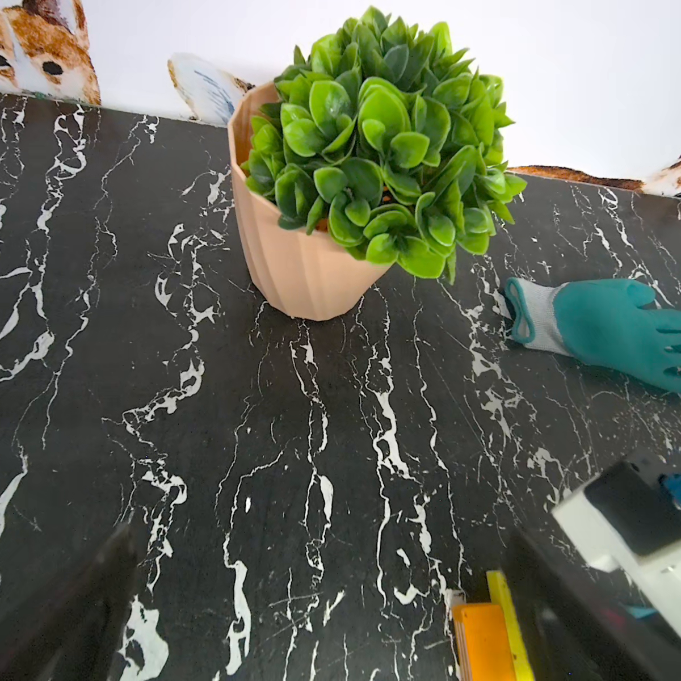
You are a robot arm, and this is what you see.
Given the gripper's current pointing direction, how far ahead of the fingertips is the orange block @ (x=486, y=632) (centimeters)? ~6.7 cm.
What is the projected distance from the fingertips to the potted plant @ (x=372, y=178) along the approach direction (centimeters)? ~12.4 cm.
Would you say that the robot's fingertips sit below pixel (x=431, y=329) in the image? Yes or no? Yes.
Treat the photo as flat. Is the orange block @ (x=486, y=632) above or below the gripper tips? Below.
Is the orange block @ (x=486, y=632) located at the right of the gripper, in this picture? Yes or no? Yes.
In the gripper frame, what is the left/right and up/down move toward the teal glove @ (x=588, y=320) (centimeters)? Right by 24.3 cm and down by 6.1 cm.
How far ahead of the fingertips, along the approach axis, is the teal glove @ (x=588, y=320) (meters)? ~0.255 m.
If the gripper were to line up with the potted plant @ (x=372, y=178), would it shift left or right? Right.
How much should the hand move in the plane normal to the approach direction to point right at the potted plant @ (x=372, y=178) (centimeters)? Right by 2.2 cm and up by 6.8 cm.
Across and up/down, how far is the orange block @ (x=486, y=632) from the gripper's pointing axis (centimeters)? Right by 9.8 cm and down by 16.7 cm.
